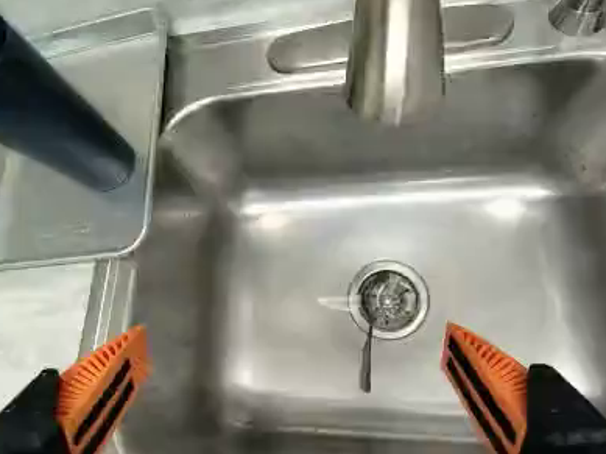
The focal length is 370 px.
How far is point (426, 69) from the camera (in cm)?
17.8
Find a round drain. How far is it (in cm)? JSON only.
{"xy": [387, 300], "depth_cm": 51.7}
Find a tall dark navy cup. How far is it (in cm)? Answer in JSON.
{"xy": [41, 116], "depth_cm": 30.4}
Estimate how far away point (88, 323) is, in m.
0.379
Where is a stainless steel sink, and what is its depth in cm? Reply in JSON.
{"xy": [527, 264], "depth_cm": 48.8}
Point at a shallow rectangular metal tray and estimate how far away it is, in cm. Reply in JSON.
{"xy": [63, 222], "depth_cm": 41.2}
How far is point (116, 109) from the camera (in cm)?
45.6
